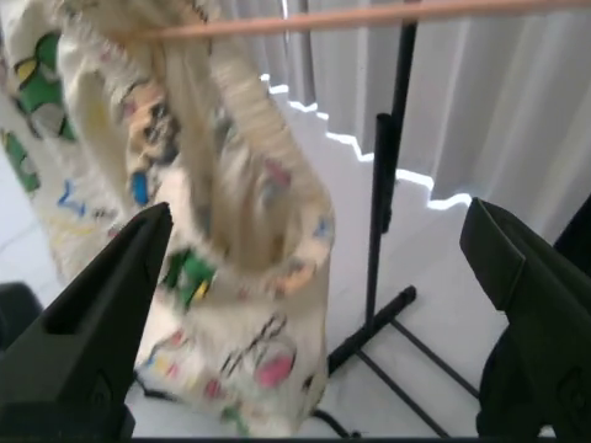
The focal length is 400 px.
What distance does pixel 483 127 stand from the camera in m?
1.184

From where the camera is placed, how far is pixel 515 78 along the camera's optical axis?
1.015m

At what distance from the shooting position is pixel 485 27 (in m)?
1.011

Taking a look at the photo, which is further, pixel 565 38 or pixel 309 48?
pixel 309 48

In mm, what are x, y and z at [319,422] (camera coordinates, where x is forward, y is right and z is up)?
(1058, 65, -537)

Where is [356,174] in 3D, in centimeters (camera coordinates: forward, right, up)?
(159.5, 24.4, 18.8)

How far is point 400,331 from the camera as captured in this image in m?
1.174

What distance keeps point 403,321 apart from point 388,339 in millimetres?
74

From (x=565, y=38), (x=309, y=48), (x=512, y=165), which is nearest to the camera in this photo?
(x=565, y=38)

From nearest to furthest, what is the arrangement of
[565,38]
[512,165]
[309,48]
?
[565,38], [512,165], [309,48]

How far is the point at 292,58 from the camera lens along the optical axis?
1.744 m

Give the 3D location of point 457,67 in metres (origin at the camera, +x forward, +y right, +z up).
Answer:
(1.127, 0.459, 0.437)

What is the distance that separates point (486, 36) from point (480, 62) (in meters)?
0.070

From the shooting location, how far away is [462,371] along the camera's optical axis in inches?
43.21

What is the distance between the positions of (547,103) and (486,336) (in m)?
0.648

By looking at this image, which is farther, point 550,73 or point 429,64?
point 429,64

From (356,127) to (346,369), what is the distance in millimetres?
924

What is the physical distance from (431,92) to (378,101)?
23.9 centimetres

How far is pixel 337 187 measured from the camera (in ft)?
5.138

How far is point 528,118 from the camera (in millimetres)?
1045

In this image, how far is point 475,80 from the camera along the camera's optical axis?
1116 millimetres

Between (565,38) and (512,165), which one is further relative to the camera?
(512,165)

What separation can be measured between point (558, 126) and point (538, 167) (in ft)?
0.454
